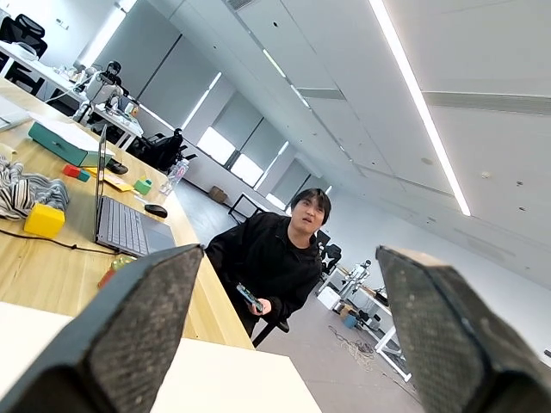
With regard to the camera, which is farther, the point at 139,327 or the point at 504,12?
the point at 504,12

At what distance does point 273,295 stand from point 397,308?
1.108 metres

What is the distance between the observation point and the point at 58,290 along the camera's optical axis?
0.441 meters

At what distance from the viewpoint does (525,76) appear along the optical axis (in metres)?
1.583

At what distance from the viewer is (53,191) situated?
0.648 meters

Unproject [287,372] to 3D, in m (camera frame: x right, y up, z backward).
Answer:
(0.007, -0.361, -0.649)

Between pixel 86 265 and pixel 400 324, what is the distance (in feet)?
2.104

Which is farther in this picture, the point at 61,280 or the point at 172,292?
the point at 61,280

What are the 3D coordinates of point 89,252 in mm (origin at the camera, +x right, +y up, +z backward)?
(-432, -56, -582)

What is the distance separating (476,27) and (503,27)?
0.148 m

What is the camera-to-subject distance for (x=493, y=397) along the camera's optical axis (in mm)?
48

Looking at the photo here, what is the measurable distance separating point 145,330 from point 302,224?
1030mm

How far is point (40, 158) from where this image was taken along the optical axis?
0.811m

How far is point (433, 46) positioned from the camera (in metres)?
1.844

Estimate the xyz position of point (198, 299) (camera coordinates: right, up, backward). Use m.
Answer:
(-0.232, -0.197, -0.707)

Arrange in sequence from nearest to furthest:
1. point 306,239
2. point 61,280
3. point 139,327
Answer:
point 139,327, point 61,280, point 306,239

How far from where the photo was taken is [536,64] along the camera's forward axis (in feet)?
4.874

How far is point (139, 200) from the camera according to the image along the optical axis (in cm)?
106.6

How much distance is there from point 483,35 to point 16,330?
236.7cm

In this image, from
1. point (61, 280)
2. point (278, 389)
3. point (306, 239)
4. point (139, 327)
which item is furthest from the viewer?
point (306, 239)

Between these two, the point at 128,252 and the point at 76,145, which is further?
the point at 76,145

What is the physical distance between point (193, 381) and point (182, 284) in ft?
1.481

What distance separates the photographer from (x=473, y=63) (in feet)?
5.727
